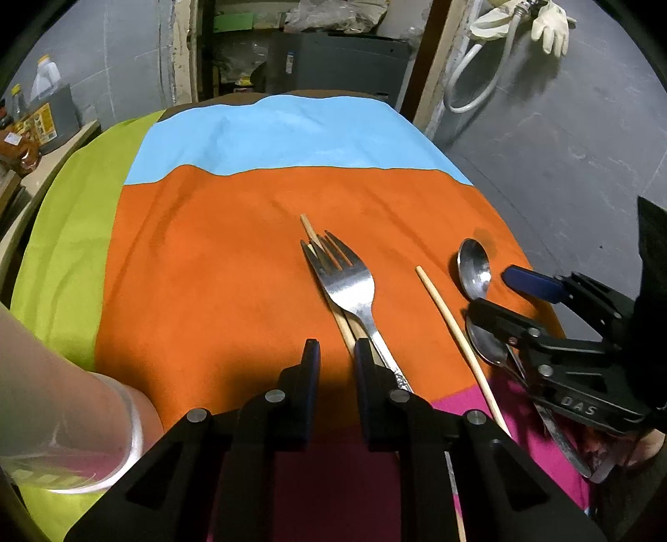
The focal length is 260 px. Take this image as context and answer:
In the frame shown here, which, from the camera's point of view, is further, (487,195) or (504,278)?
(487,195)

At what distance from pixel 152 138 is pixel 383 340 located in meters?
0.300

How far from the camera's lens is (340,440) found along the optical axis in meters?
0.103

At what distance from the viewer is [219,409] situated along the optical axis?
101 millimetres

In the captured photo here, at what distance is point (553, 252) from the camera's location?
0.502 meters

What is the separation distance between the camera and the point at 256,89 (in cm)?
115.1

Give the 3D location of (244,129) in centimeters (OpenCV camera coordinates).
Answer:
(-9.2, -15.4, 21.5)

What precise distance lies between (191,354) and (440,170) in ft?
0.874

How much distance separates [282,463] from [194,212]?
0.530ft

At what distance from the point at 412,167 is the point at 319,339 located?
191 mm

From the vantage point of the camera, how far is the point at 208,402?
0.332ft

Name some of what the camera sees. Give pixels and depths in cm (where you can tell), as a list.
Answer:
- chopstick (342, 324): 13.4 cm
- translucent utensil holder (62, 417)

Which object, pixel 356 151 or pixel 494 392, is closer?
pixel 494 392

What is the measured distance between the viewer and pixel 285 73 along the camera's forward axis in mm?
790

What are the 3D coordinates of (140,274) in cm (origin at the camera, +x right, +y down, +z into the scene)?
(-12.0, -0.4, 12.4)

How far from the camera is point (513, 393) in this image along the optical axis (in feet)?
0.398

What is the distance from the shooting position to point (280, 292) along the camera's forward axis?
0.139 m

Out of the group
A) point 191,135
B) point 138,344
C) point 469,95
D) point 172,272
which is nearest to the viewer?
point 138,344
